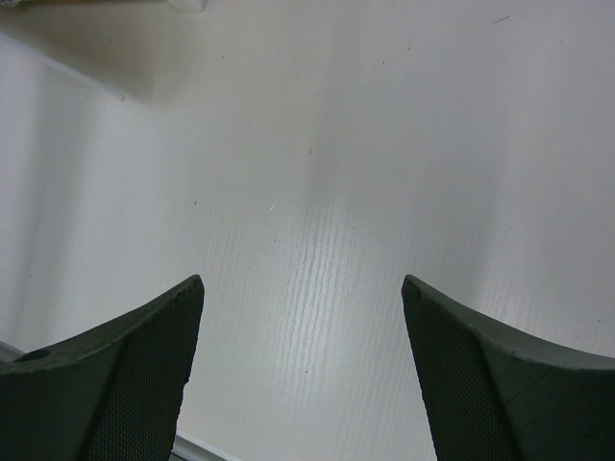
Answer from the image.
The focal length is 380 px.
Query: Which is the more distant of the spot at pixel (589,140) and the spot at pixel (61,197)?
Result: the spot at pixel (61,197)
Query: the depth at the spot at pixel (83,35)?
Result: around 42.0 centimetres
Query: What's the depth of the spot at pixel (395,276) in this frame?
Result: around 27.6 centimetres
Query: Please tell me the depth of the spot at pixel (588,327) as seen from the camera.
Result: around 23.0 centimetres
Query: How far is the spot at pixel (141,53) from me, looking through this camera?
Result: around 38.5 centimetres
